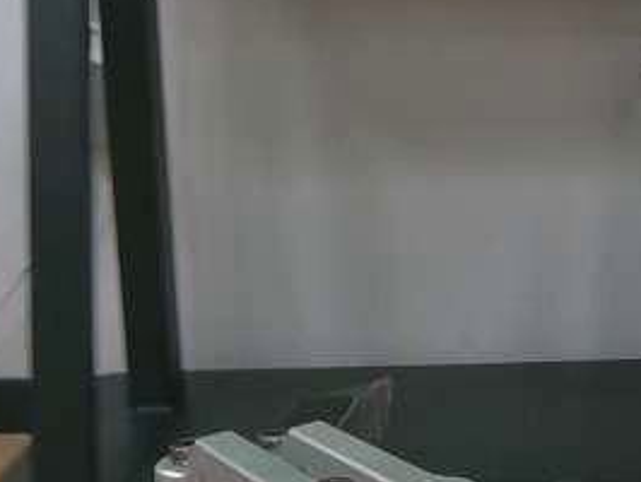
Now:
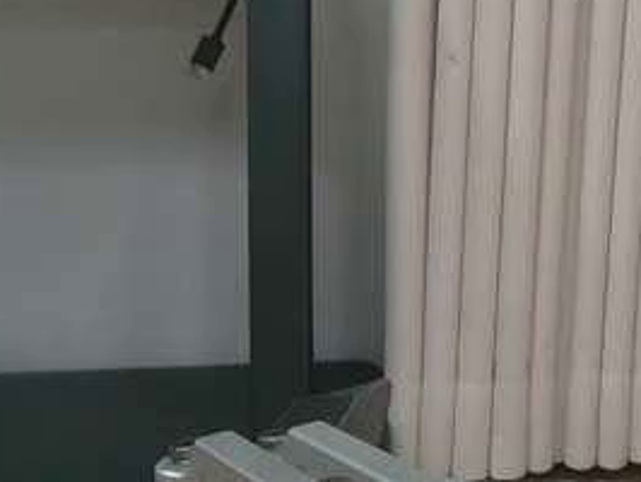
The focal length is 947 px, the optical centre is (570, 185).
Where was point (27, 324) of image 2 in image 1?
[440, 317]
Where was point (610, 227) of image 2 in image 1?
out of view
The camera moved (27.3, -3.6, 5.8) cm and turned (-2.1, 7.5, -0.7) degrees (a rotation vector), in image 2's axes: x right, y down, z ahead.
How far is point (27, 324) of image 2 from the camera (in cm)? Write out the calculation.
Same point in image 1: (440, 317)
Lens distortion: small
With the camera's turn undone = (440, 317) rotated by (2.1, -7.5, 0.7) degrees = (310, 282)
Parallax in x = 310 - 27 = 283 px
Pixels from centre = 310 - 570 = -260 px
Depth = (focal length * move right - pixels from centre * move ahead) / parallax = (947 * 27.3 - (-260) * 5.8) / 283 = (25853.1 - (-1508)) / 283 = 27361.1 / 283 = 96.7 cm
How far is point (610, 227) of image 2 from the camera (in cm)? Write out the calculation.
Same point in image 1: out of view, so can't triangulate
Depth: about 88.4 cm
